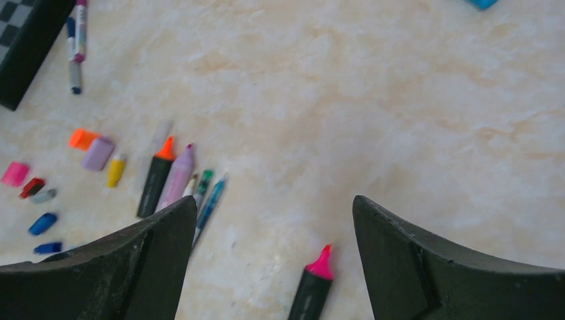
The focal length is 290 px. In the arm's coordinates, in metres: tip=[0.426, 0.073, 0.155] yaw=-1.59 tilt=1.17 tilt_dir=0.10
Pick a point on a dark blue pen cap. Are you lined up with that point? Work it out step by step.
Dark blue pen cap: at (46, 221)
Where the gripper would land if lowered vertically: (316, 222)
Error right in the picture ≈ -0.345 m
Error up in the picture ≈ 0.006 m
Picture right, in the arm's axes = (cos(yaw), sin(yaw)) = (cos(-1.59), sin(-1.59)) = (-0.019, -1.000)
Picture up, in the arm's axes = (-sin(yaw), cos(yaw)) = (1.000, -0.019)
Move = error right · picture right + error up · picture up = -0.345 · (-0.019, -1.000) + 0.006 · (1.000, -0.019) = (0.013, 0.345) m
Target = tip + move = (0.426, 0.073) + (0.013, 0.345) = (0.439, 0.418) m
Length of the move = √(0.013² + 0.345²) = 0.345 m
Lined up (within 0.02 m)? 0.345 ≥ 0.02, so no
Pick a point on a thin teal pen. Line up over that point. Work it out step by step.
Thin teal pen: at (214, 196)
Where the gripper would land if lowered vertically: (316, 222)
Error right in the picture ≈ -0.108 m
Error up in the picture ≈ 0.029 m
Picture right, in the arm's axes = (cos(yaw), sin(yaw)) = (cos(-1.59), sin(-1.59)) = (-0.019, -1.000)
Picture up, in the arm's axes = (-sin(yaw), cos(yaw)) = (1.000, -0.019)
Move = error right · picture right + error up · picture up = -0.108 · (-0.019, -1.000) + 0.029 · (1.000, -0.019) = (0.031, 0.107) m
Target = tip + move = (0.426, 0.073) + (0.031, 0.107) = (0.457, 0.180) m
Length of the move = √(0.031² + 0.107²) = 0.111 m
Lined up before the move (within 0.02 m)? 0.111 ≥ 0.02, so no
